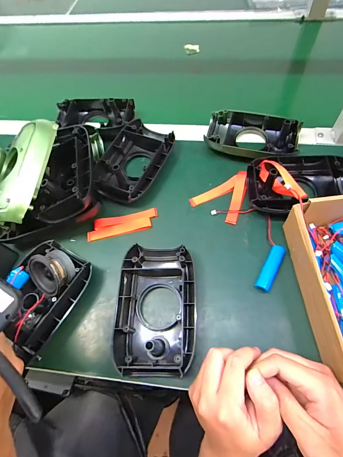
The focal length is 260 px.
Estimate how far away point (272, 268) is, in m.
0.348
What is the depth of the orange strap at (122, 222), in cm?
40.9
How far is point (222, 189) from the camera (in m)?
0.407
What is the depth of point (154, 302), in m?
0.312
